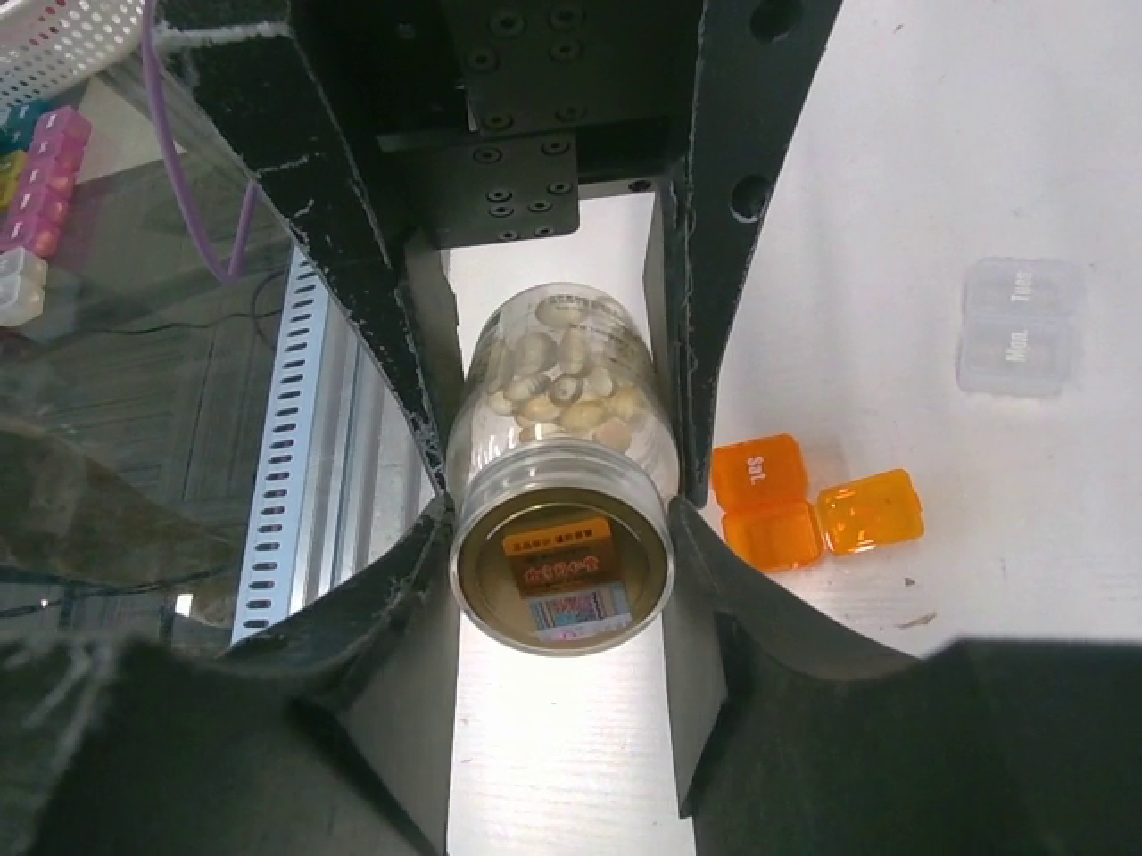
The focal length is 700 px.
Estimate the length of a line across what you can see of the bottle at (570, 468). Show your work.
Real size ≈ 4.9 cm
Opposite edges: (446, 468), (677, 468)
Apparent size = 677 - 446 = 231 px
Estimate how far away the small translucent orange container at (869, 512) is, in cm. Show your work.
Real size ≈ 3.9 cm
Opposite edges: (820, 525), (918, 501)
Apparent size = √((918 - 820)² + (525 - 501)²) = 101 px
Distance = focal length × real size / apparent size = 700 × 3.9 / 101 = 27.0 cm
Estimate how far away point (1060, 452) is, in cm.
29.0
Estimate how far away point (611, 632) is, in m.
0.079
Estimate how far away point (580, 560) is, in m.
0.122
